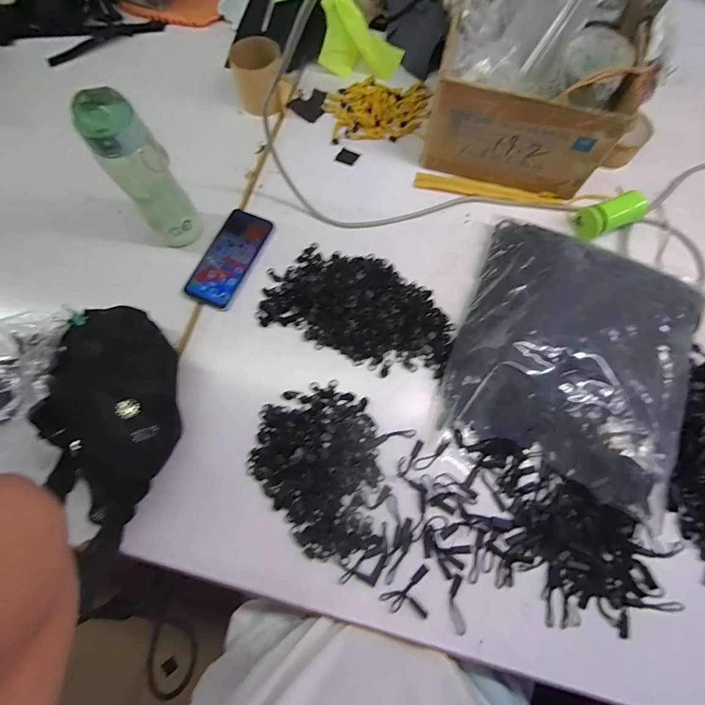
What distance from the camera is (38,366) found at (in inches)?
17.48

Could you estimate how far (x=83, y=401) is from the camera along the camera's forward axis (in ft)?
1.366

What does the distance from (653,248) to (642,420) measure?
1.027 feet

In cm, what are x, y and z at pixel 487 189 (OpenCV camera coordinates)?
(22.5, -27.2, 61.5)

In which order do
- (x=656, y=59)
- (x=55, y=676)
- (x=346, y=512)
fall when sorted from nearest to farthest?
(x=55, y=676)
(x=346, y=512)
(x=656, y=59)

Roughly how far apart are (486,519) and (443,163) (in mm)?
536

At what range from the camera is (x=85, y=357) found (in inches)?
17.41

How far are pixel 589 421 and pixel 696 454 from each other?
0.119 metres

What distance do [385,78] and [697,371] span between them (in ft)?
2.313

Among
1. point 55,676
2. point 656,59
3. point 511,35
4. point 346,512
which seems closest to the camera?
point 55,676

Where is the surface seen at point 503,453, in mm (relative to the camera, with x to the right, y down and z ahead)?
(193, 129, 470)

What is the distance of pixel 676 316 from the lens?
1.538 feet

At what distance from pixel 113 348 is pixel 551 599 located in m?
0.605

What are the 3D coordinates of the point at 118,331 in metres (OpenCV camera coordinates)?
(-0.305, -0.027, 0.480)

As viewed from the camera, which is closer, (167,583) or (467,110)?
(167,583)

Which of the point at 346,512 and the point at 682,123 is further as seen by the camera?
the point at 682,123

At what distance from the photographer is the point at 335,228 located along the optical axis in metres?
0.584

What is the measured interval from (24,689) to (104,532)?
274 mm

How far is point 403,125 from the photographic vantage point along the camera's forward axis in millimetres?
649

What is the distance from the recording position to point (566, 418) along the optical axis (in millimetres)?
469

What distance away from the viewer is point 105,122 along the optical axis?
399 mm

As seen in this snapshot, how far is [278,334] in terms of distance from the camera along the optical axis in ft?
1.721

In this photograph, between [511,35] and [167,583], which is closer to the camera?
[167,583]
